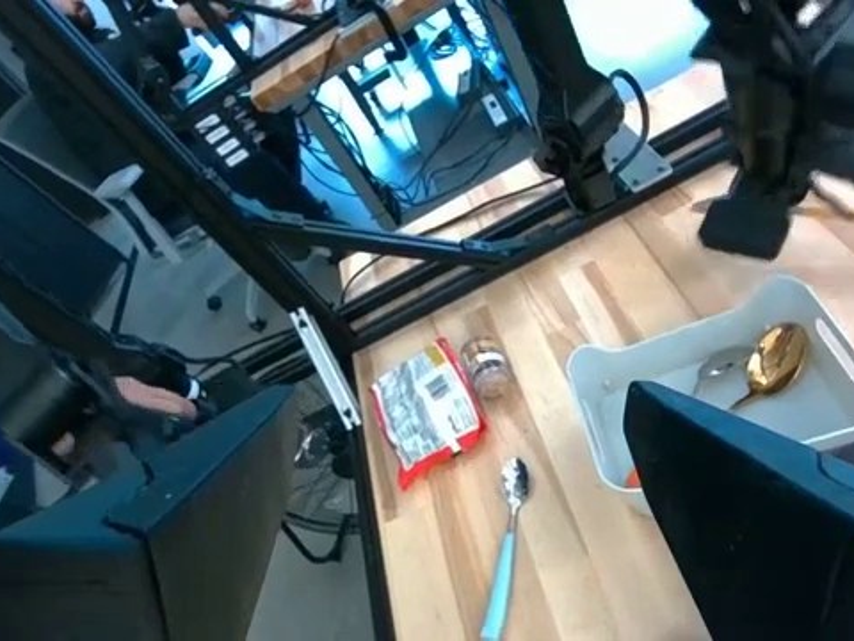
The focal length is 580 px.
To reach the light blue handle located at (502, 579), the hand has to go right.
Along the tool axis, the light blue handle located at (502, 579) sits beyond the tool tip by 0.284 m.
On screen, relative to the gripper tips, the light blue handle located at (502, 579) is lower.
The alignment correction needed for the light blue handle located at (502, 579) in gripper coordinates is 0.062 m to the right and 0.328 m down.
